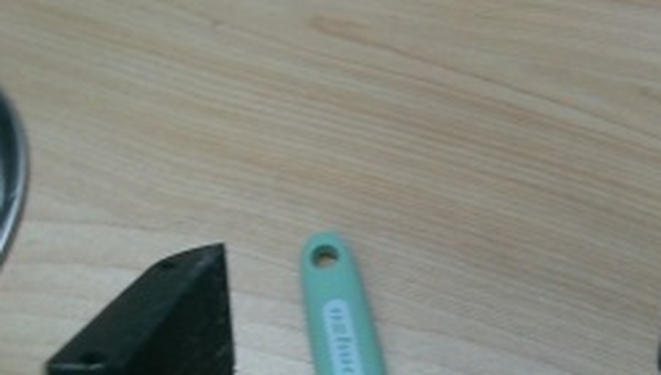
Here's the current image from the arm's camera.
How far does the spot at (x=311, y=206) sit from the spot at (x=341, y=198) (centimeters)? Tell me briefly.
Estimated: 0.9 cm.
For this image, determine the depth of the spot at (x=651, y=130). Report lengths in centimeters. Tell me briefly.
Depth: 17.9 cm.
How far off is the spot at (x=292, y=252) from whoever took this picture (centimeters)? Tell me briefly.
Roughly 17.5 cm.
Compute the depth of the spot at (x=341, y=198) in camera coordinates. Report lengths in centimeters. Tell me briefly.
About 18.2 cm from the camera.
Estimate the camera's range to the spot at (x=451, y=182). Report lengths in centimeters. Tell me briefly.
Approximately 18.0 cm.
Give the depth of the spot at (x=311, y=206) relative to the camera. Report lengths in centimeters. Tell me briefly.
Roughly 18.2 cm from the viewpoint.
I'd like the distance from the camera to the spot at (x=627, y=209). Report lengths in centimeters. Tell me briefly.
Close to 16.7 cm.
